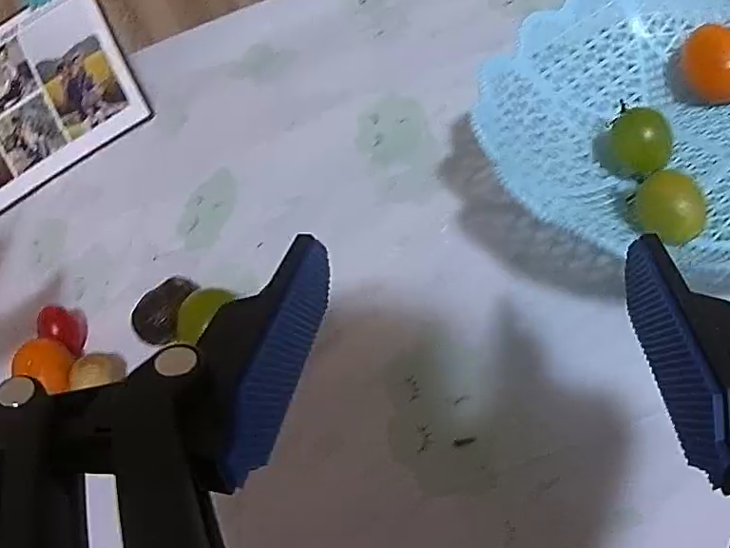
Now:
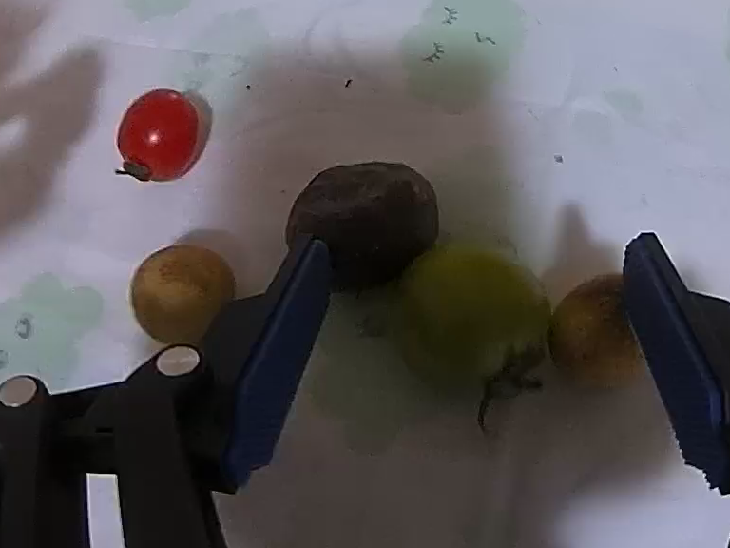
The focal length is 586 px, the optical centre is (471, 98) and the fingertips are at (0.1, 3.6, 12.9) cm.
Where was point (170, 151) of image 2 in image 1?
[66, 334]
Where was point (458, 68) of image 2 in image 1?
[206, 225]
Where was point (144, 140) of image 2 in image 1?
[50, 330]
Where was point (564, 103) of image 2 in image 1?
[261, 217]
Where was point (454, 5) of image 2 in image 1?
[201, 193]
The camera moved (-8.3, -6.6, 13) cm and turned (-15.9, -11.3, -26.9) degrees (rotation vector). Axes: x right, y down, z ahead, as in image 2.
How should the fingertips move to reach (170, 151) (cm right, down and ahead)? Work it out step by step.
In image 1: (66, 334)
Lens distortion: large, but it has little effect on this depth
Corrected for the turn = (66, 334) rotated by (15.9, 11.3, 26.9) degrees = (205, -3)
Parallax in y = -3 − 151 = -154 px
Pixels from centre = -3 − 98 = -101 px
Depth = (focal length × move down − pixels from centre × move ahead) ÷ parallax = (586 × (-6.6) − (-101) × 13) ÷ (-154) = (-3867.6 − (-1313)) ÷ (-154) = -2554.6 ÷ (-154) = 16.6 cm
Right of the camera ≈ -9.4 cm
Down from the camera ≈ 1.7 cm
From the fingertips = (right, down, depth) − fingertips = (-9.4, 1.7, 16.6) − (0.1, 3.6, 12.9) = (-9.5, -1.9, 3.7) cm
Between the fingers? no
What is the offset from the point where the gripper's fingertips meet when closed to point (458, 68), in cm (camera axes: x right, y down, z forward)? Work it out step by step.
In image 1: (206, 225)
Lens distortion: too large to triangulate
Estimated depth ≈ 20.2 cm
Right of the camera = (x − centre x) × depth ÷ focal length = (458 − 471) × 20.2 ÷ 586 = -0.4 cm
Down from the camera = (y − centre y) × depth ÷ focal length = (68 − 98) × 20.2 ÷ 586 = -1.0 cm
From the fingertips = (right, down, depth) − fingertips = (-0.4, -1.0, 20.2) − (0.1, 3.6, 12.9) = (-0.5, -4.6, 7.3) cm
Between the fingers? no
